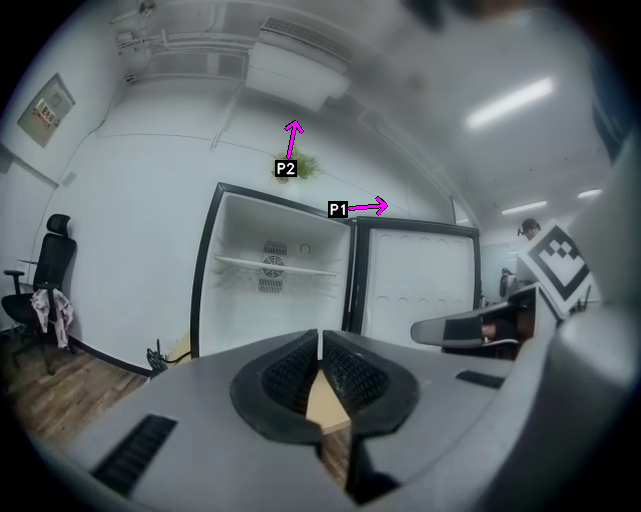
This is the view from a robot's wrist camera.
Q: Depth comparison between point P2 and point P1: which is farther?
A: point P1
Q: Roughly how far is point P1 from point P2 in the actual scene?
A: 1.60 metres
